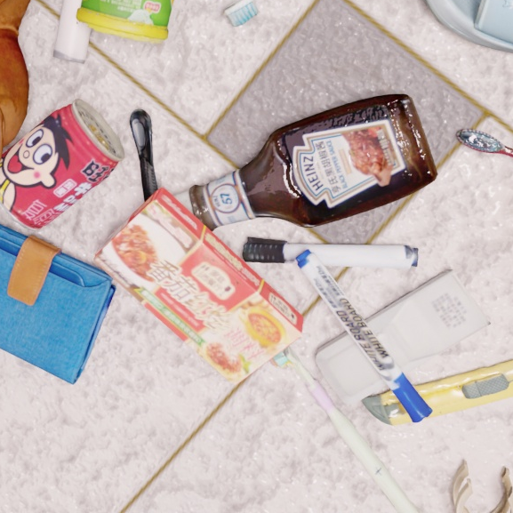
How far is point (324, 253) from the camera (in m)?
0.612
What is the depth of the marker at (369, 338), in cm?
59.8
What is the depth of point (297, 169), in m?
0.587
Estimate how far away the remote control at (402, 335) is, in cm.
61.2
